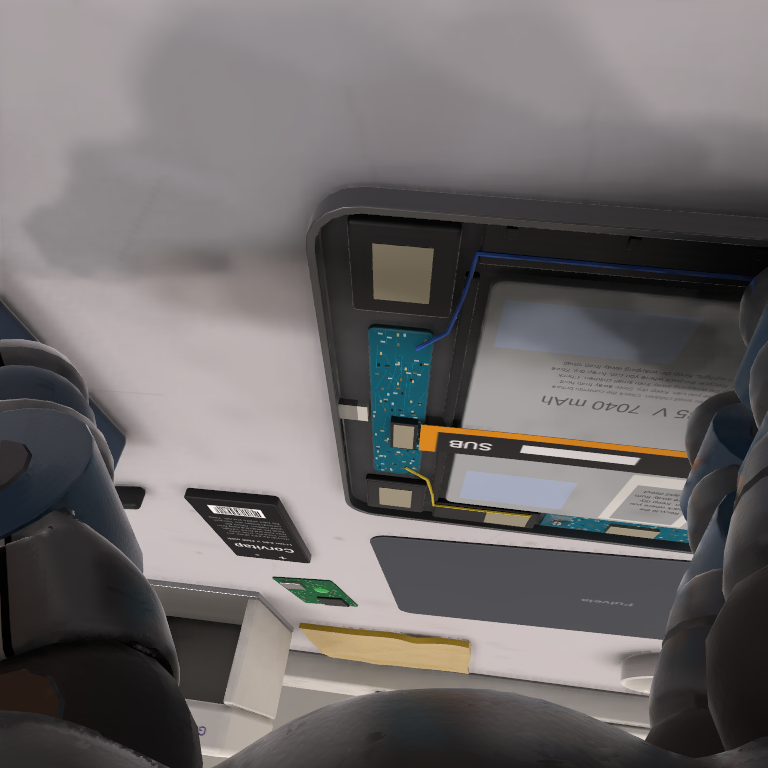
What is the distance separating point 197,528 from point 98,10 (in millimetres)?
255

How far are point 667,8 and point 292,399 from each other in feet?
0.433

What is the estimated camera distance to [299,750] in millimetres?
36

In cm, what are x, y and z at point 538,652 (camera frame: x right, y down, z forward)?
(12.2, 21.1, 45.6)

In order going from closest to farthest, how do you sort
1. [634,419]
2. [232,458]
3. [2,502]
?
[2,502]
[634,419]
[232,458]

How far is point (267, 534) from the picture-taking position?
27.9 centimetres

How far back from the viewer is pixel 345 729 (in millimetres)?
37

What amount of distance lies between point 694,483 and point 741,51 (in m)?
0.074

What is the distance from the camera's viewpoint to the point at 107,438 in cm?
20.0

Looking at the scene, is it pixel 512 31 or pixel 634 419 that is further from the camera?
pixel 634 419

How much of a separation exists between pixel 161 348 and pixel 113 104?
2.96 inches

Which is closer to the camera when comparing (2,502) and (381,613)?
(2,502)

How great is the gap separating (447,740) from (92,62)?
0.109m

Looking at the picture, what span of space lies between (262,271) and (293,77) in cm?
4.7

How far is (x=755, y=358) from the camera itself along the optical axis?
89 mm

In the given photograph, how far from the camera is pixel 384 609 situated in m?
0.400

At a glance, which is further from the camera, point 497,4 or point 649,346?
point 649,346

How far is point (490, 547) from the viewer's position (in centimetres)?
26.3

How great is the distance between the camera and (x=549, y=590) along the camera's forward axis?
307mm

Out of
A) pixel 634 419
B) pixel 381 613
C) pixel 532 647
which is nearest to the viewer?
pixel 634 419

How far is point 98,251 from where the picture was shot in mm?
133

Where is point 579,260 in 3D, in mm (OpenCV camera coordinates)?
(37, -24, 110)

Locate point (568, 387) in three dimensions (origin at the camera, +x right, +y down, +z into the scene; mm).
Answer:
(46, 1, 145)
